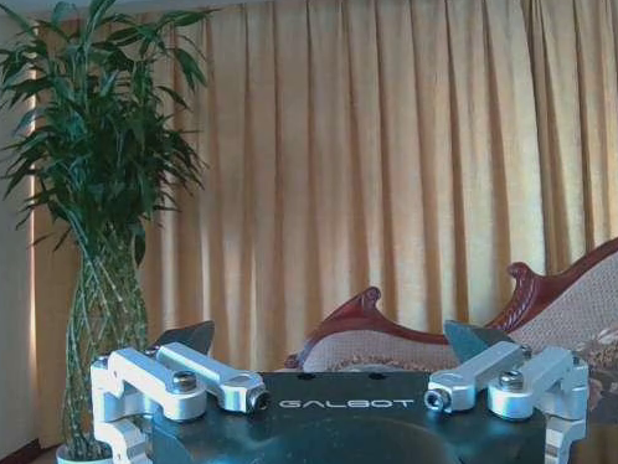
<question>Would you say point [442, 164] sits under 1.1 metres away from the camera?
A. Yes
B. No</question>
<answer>B</answer>
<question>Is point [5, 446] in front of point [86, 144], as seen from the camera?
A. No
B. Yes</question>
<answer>A</answer>
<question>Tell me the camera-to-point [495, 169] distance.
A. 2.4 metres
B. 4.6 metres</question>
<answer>A</answer>
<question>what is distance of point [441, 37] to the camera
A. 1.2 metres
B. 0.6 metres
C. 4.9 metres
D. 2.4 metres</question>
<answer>D</answer>
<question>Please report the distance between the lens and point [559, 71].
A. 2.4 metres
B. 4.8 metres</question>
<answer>A</answer>
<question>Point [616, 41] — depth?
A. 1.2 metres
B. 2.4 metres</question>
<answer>B</answer>
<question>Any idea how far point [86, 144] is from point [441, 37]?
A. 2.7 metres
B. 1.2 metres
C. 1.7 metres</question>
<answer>C</answer>
